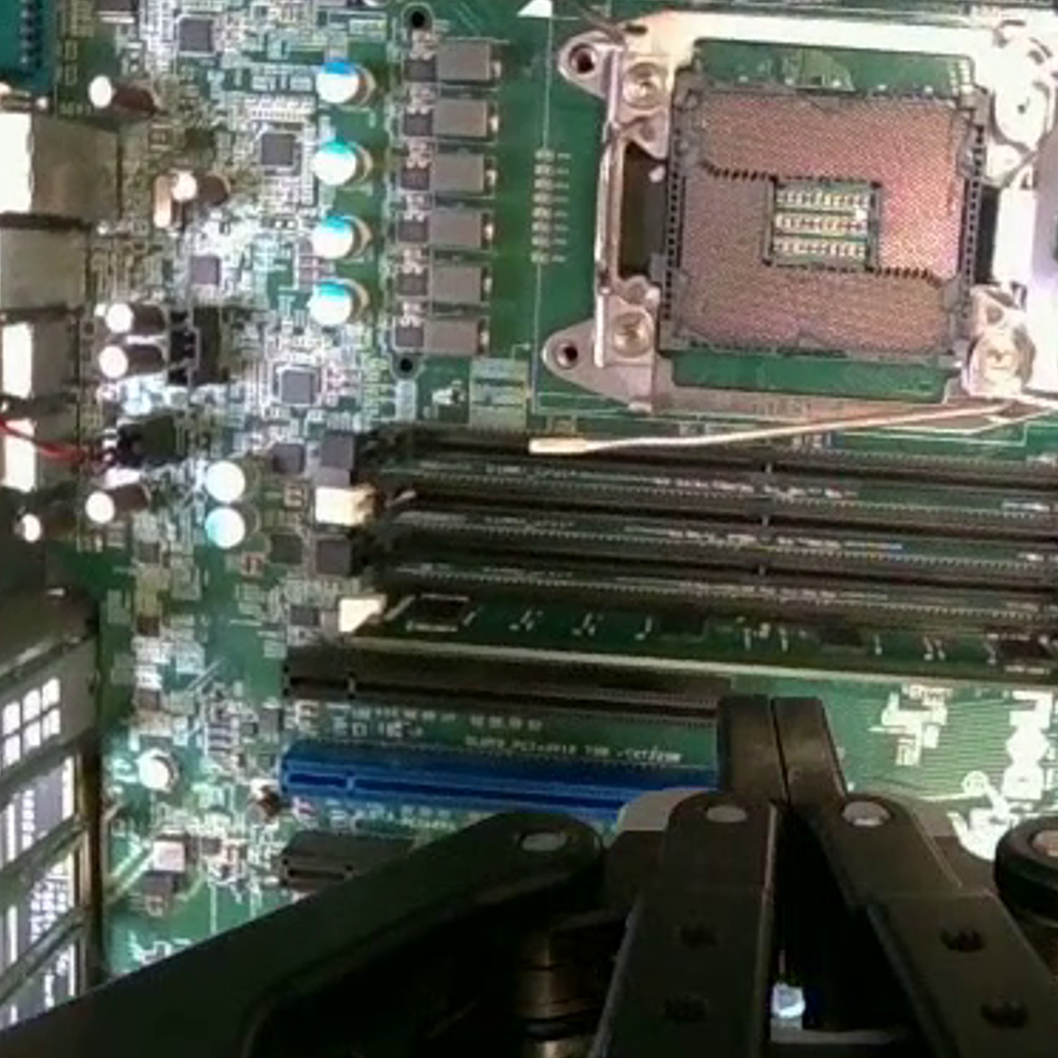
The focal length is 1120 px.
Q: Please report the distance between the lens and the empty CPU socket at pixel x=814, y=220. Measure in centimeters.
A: about 21.3 cm
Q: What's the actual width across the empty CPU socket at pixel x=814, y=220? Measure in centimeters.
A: about 5.8 cm
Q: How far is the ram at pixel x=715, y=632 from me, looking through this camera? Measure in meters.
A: about 0.214 m
